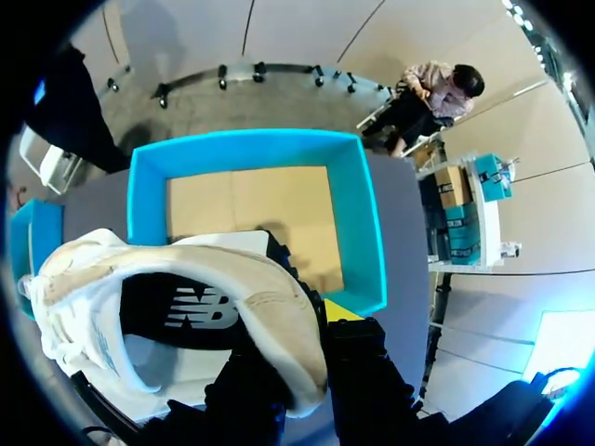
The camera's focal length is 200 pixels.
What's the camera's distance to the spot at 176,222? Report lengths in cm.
31.6cm
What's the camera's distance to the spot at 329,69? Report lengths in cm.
147.4cm
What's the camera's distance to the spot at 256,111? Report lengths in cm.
119.2cm
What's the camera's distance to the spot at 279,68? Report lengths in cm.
129.7cm
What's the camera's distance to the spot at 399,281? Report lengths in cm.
48.4cm
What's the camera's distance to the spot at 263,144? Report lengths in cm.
28.9cm
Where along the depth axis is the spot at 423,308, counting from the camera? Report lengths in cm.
51.6cm
